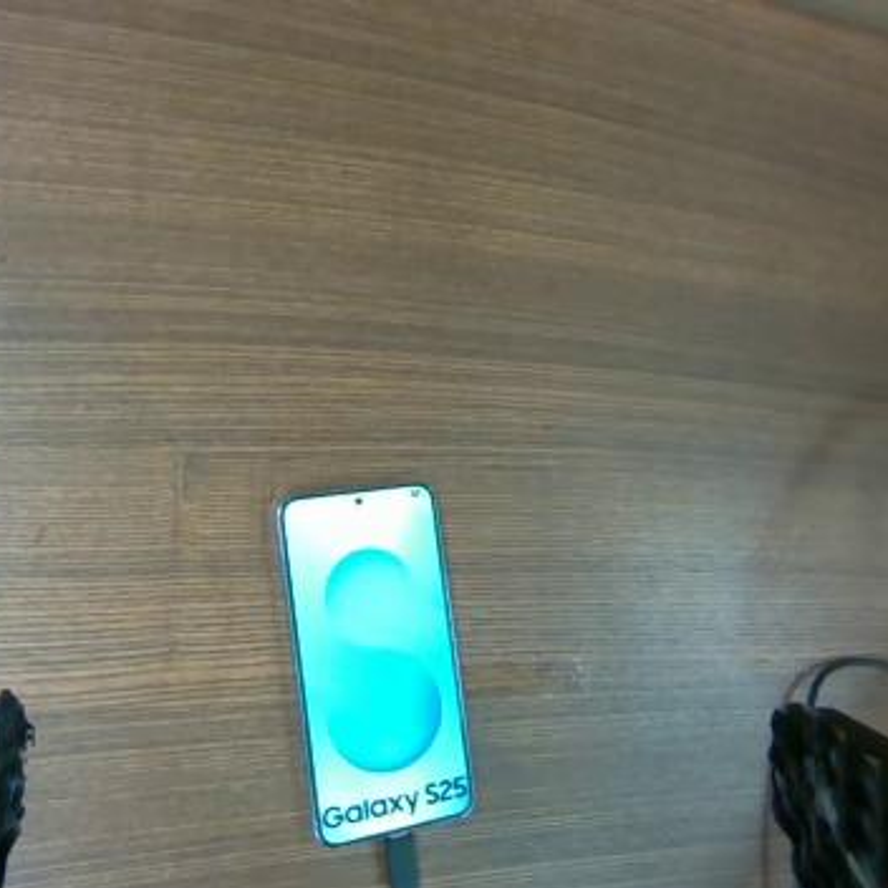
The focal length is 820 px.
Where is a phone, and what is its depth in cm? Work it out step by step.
Pixel: (364, 546)
Edge pixels: (355, 492), (397, 830)
Span in pixels = √((397 - 355)² + (830 - 492)²) = 341 px
Physical span ≈ 14.2 cm
Depth = focal length · physical span / span in pixels = 820 · 14.2 / 341 = 34.1 cm
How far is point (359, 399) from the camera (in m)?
0.36
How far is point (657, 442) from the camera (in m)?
0.41
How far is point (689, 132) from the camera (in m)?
0.44
